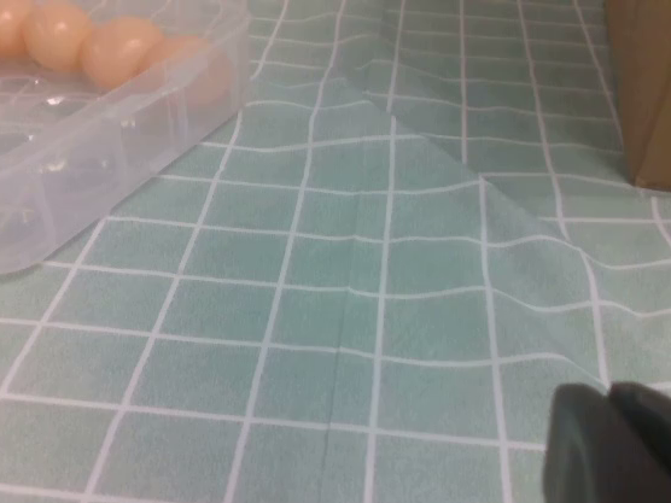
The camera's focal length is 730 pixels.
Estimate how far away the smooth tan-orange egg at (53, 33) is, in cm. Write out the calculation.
Real size ≈ 3.6 cm
Opposite edges: (24, 23), (81, 43)
Apparent size = √((81 − 24)² + (43 − 23)²) = 60 px
Depth = focal length × real size / apparent size = 730 × 3.6 / 60 = 43.8 cm
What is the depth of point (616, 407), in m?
0.103
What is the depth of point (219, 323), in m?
0.312
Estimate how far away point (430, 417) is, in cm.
27.4
